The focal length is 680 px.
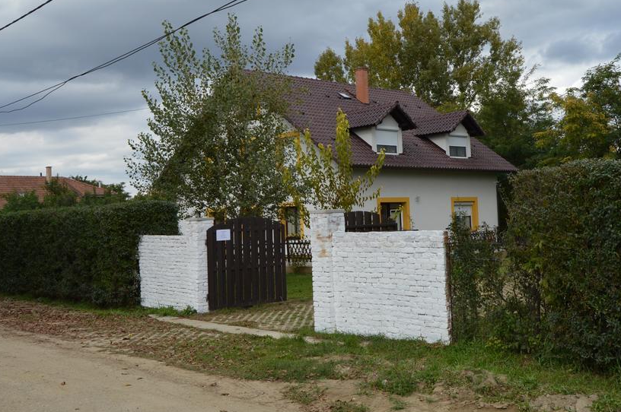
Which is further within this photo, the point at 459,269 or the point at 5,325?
the point at 5,325

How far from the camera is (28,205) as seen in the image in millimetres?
33085

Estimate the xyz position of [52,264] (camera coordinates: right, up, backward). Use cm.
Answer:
(-630, -143, -1732)

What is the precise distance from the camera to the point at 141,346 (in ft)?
35.4

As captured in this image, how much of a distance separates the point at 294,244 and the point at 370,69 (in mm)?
23725

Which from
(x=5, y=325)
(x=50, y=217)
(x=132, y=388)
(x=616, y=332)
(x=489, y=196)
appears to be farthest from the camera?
(x=489, y=196)

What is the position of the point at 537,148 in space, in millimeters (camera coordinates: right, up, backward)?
(11231, 2838, -32931)

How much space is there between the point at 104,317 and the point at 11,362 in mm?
4372

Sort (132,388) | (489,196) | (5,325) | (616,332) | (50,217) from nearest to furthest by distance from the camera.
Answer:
(616,332), (132,388), (5,325), (50,217), (489,196)

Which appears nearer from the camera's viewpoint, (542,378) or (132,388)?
(542,378)

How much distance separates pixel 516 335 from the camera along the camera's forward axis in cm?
783

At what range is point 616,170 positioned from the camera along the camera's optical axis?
6.56 meters

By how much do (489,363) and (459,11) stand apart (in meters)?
39.8

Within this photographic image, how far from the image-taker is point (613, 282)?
21.4 feet

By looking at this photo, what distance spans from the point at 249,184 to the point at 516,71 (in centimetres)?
3008

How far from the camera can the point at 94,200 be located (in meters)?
31.2

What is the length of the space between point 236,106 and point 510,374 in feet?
39.1

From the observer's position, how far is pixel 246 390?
7.79 metres

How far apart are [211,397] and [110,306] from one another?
337 inches

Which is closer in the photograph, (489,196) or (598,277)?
(598,277)

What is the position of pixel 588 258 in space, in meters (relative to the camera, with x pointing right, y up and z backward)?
(2.81, -0.53, -6.73)

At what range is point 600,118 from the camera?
27.8 m

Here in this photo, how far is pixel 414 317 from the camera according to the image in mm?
9041
